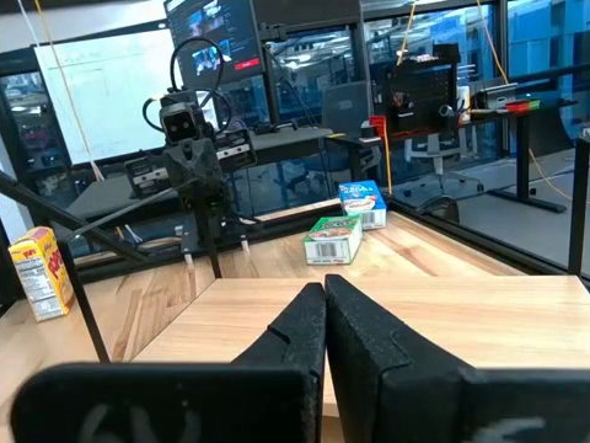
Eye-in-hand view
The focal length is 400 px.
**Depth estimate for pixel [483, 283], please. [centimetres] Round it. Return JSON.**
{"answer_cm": 41}

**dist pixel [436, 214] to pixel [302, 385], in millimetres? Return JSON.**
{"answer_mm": 716}

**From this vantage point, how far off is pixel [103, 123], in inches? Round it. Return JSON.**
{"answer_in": 125}

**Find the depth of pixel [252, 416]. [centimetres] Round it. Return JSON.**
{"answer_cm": 4}

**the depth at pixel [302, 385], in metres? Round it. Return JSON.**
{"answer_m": 0.04}

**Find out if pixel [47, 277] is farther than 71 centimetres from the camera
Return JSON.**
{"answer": false}

